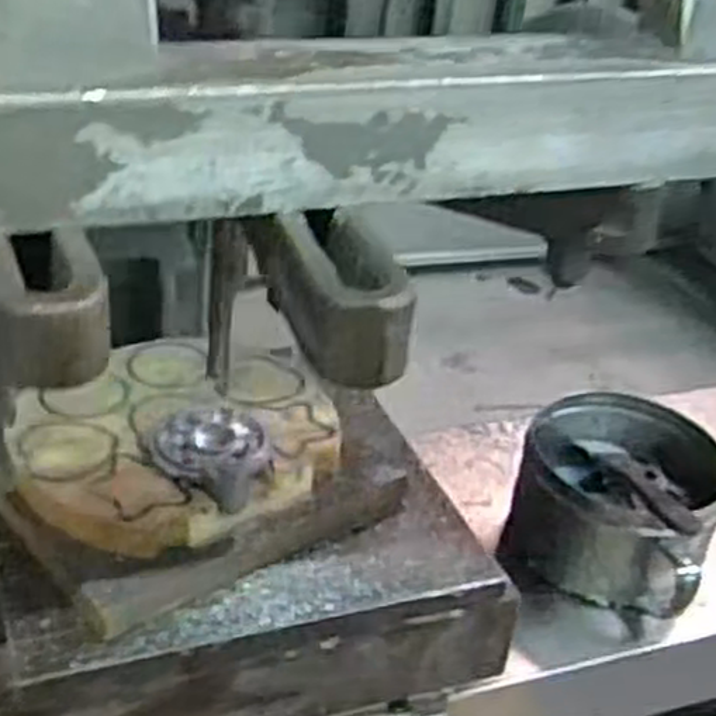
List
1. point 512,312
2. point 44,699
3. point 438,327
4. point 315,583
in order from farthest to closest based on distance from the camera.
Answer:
1. point 512,312
2. point 438,327
3. point 315,583
4. point 44,699

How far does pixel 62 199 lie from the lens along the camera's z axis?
301mm

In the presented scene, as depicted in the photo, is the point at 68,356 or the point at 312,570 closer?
the point at 68,356

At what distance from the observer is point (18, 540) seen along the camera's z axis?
54.2cm

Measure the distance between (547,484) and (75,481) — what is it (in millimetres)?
314

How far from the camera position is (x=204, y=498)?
526 mm

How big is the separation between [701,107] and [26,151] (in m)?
0.223

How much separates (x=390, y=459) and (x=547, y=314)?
72.1 centimetres

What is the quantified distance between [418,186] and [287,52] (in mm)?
59

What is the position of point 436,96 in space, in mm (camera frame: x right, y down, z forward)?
(24, -80, 331)

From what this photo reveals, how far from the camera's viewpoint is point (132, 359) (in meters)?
0.623

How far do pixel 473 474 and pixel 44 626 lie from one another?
38.8 centimetres

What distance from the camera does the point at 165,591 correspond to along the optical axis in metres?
0.500

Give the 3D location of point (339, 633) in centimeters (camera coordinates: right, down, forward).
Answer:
(-0.9, 13.8, 52.9)

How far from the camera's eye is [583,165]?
0.365 m

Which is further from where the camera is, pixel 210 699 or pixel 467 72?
pixel 210 699

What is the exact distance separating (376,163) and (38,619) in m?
0.288

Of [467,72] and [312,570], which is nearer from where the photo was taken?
[467,72]

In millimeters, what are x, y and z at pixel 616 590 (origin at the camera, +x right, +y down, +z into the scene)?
(168, 151, 694)

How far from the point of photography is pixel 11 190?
29.4 cm

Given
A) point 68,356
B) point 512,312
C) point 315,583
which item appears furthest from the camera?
point 512,312

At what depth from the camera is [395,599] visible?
53.4cm

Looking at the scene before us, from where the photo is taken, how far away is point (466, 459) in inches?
31.85
